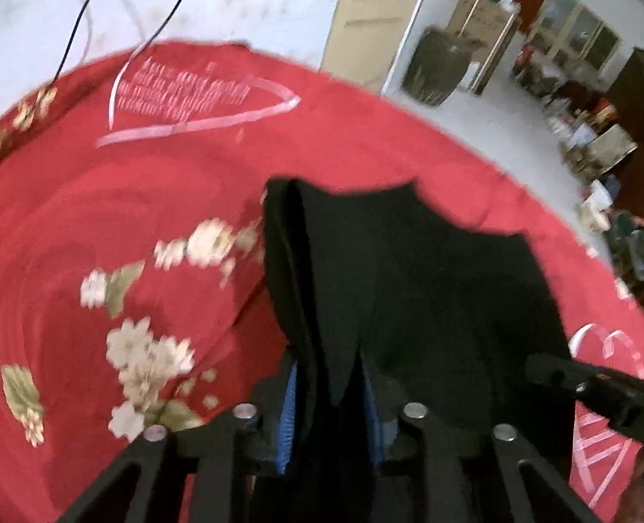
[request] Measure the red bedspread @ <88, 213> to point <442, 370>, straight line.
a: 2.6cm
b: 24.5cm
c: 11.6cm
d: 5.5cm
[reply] b
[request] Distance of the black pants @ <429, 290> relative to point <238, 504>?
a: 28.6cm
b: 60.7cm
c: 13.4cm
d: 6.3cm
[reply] c
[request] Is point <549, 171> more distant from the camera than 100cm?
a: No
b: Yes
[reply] b
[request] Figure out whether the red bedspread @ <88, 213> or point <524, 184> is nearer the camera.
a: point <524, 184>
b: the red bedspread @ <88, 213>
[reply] b
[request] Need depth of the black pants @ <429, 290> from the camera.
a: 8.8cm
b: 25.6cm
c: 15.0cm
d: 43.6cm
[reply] c
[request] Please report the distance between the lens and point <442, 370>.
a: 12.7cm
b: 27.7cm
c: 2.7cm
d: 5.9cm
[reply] a
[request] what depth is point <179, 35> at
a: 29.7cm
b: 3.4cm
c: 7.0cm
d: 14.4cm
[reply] a
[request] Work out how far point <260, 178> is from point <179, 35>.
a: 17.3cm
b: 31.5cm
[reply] b
